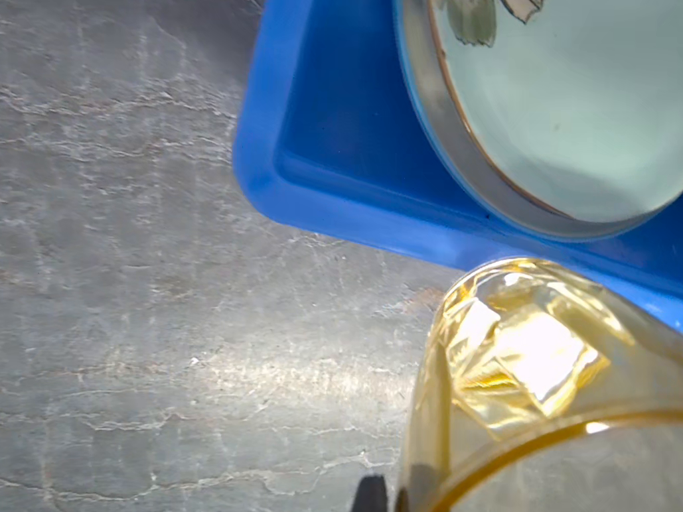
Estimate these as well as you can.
The photo places the surface at (79, 459) at a depth of 9.8 in.
The distance between the lens and the surface at (494, 172) is 7.3 in.
Of the grey marbled tabletop seen at (281, 369) and the surface at (589, 192), the lower depth value goes to the surface at (589, 192).
Measured from the camera, the farther of the surface at (273, 20) and the surface at (437, 113) is the surface at (437, 113).
